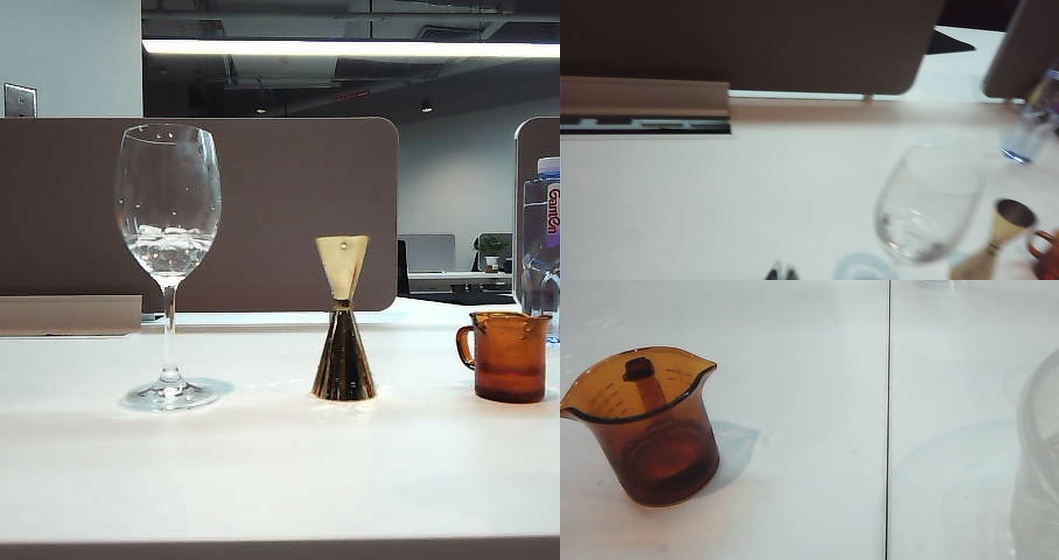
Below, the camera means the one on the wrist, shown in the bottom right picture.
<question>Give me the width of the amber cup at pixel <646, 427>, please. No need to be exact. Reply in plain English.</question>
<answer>I'd estimate 0.08m.</answer>
